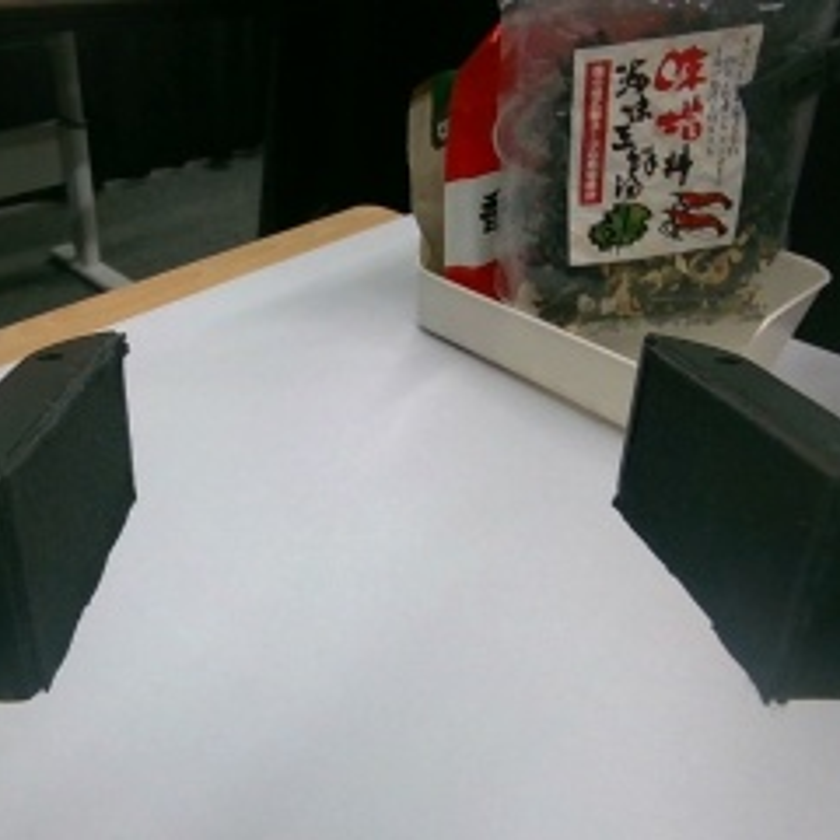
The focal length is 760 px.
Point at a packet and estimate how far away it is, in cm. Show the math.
Position in the image: (656, 113)
Opposite edges: (502, 168), (796, 168)
Apparent span = 796 - 502 = 294 px
True span ~ 16.9 cm
Depth = focal length * true span / apparent span = 760 * 16.9 / 294 = 43.7 cm
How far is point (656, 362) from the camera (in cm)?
10.6
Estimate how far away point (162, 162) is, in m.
2.625
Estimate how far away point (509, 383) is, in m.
0.512
